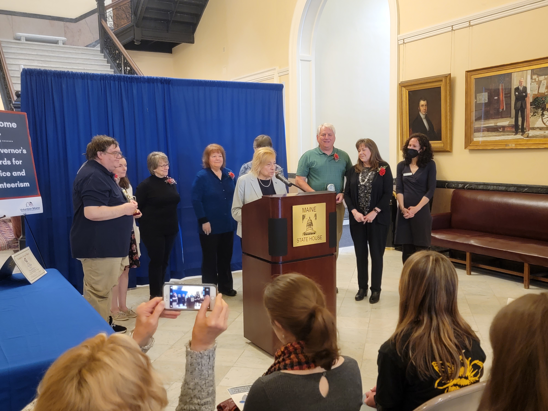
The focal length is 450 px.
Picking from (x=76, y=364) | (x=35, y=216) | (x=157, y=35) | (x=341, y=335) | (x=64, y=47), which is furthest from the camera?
(x=157, y=35)

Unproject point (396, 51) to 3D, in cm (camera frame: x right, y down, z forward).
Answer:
(171, -214, 621)

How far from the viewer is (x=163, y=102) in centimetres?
493

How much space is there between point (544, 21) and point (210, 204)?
400 centimetres

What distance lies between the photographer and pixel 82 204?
2.95 metres

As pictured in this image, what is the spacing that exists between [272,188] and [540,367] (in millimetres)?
3054

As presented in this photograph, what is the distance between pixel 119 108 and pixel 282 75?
4.08m

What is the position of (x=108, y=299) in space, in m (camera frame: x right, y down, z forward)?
(-1.14, 0.64, 3.06)

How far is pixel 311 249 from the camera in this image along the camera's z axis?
305cm

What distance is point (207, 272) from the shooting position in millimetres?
4336

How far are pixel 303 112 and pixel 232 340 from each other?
5233mm

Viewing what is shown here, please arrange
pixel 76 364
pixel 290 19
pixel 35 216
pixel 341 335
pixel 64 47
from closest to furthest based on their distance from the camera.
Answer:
pixel 76 364
pixel 341 335
pixel 35 216
pixel 290 19
pixel 64 47

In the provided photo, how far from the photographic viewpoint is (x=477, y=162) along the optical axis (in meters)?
5.52

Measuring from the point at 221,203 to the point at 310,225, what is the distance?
60.9 inches

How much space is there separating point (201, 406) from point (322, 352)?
376 millimetres

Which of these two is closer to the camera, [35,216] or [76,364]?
[76,364]

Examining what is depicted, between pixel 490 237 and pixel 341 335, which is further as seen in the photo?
pixel 490 237

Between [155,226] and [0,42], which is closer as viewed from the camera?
[155,226]

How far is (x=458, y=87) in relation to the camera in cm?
561

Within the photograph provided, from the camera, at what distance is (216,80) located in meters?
5.12

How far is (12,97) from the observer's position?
248 inches

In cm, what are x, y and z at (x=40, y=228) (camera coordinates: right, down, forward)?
(-225, 22, 430)

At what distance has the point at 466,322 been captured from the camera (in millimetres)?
1652
